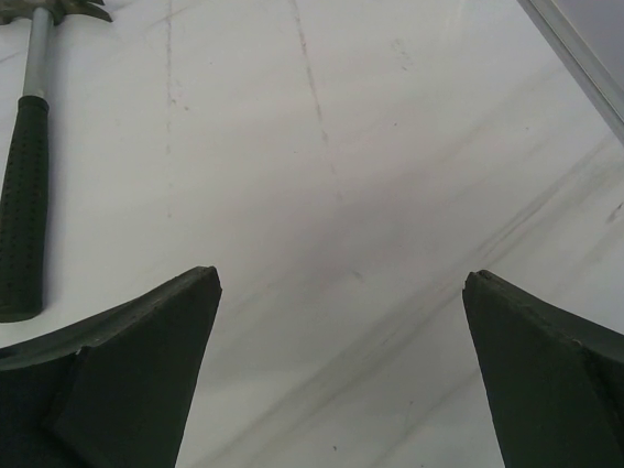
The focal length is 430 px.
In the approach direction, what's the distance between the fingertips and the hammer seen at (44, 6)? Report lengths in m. 0.220
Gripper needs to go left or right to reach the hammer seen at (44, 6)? left
